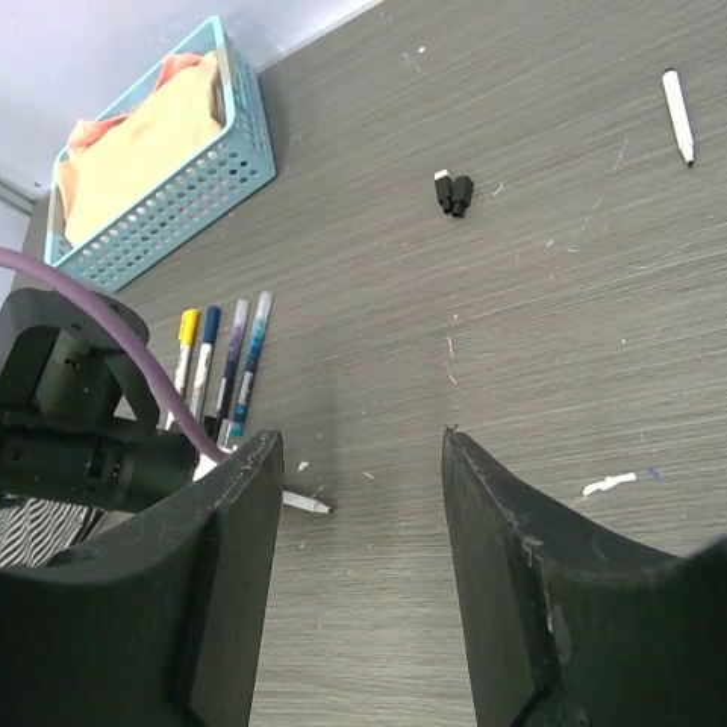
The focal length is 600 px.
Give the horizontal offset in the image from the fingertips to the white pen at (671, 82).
Right by 22 centimetres

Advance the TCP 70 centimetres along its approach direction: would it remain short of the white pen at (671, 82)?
No

